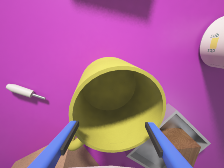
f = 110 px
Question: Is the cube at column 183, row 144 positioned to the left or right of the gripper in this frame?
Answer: right

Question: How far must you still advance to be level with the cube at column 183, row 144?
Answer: 0.072 m

